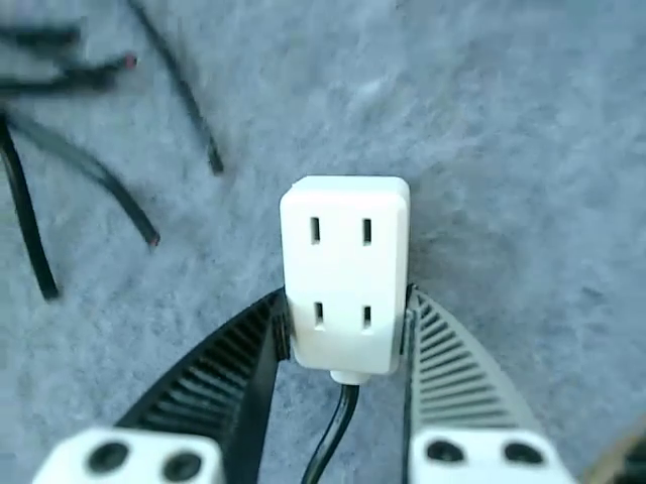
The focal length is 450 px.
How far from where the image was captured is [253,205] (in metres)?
0.143

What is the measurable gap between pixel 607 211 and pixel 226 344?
0.331ft

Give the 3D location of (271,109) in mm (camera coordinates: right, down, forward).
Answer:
(-15, -39, 133)

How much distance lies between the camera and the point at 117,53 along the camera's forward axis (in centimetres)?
14.1

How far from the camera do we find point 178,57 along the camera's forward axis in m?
0.136

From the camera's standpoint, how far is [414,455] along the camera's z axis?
0.245 ft

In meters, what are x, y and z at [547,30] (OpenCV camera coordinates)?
(0.054, -0.051, 0.110)

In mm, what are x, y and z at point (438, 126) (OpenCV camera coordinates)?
(31, -31, 122)

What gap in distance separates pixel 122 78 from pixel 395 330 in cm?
11.2

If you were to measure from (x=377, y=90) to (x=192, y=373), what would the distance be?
85 mm

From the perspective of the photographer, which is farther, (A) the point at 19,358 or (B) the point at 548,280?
(A) the point at 19,358

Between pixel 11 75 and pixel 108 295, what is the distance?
0.267ft

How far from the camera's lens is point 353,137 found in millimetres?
129

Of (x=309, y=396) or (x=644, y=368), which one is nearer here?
(x=644, y=368)

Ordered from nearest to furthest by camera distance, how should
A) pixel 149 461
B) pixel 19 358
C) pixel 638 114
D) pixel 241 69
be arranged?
pixel 149 461 → pixel 638 114 → pixel 241 69 → pixel 19 358

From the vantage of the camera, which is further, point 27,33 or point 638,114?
point 27,33

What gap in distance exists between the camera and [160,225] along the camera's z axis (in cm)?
15.3

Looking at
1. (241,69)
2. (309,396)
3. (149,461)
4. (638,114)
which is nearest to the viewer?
(149,461)

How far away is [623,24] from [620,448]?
0.115 m

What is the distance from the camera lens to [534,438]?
77 mm

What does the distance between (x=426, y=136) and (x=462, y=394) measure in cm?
6.8

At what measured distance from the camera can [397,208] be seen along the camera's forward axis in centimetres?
10.7

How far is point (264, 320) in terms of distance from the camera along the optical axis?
0.382ft
